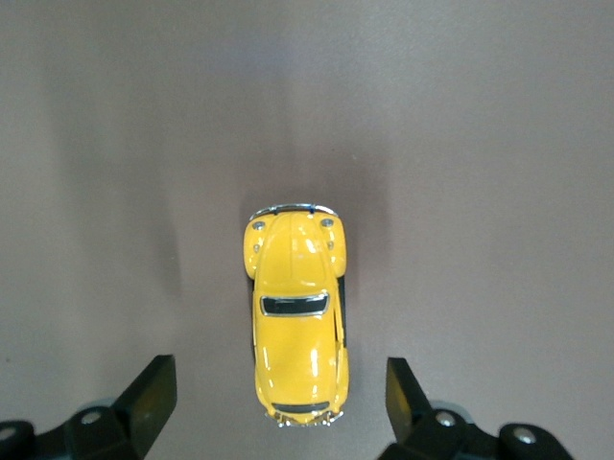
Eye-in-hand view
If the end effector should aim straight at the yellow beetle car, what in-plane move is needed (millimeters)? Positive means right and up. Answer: 4, 56
